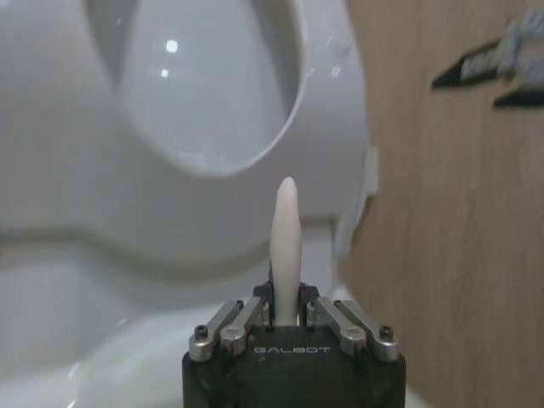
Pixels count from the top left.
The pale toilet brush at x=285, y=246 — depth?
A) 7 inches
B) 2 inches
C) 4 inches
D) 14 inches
A
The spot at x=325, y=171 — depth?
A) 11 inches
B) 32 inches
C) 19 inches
A
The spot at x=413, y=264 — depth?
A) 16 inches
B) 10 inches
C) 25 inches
C
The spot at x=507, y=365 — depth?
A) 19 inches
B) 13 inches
A
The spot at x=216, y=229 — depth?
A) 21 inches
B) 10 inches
B
